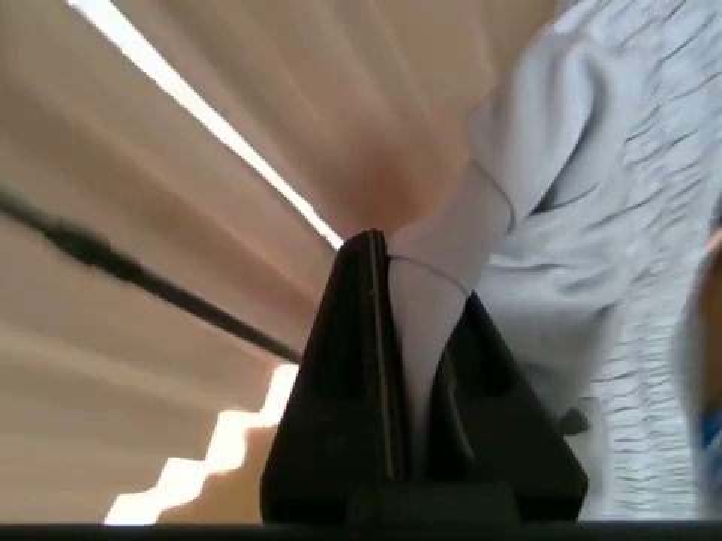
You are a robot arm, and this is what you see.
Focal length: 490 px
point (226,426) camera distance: 114 cm
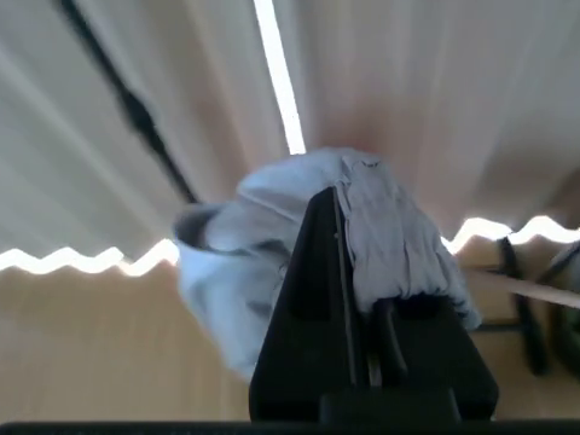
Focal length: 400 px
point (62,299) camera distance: 135 cm
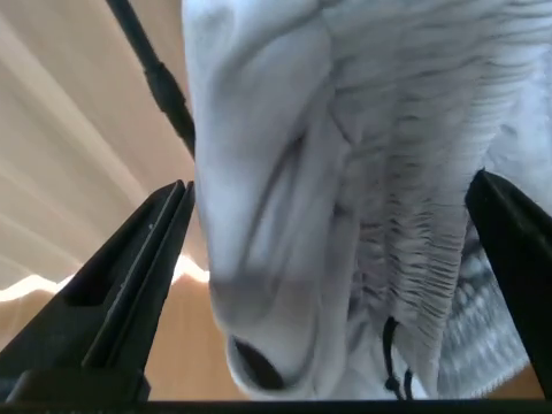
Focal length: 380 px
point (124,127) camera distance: 70 cm
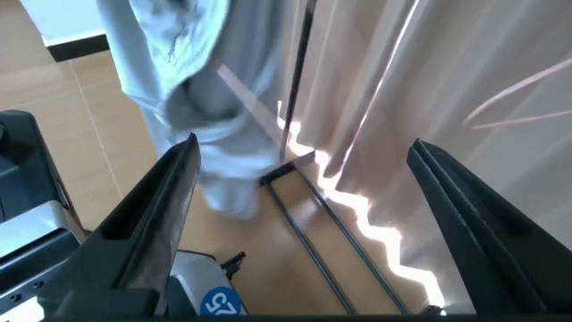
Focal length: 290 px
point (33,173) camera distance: 43 cm
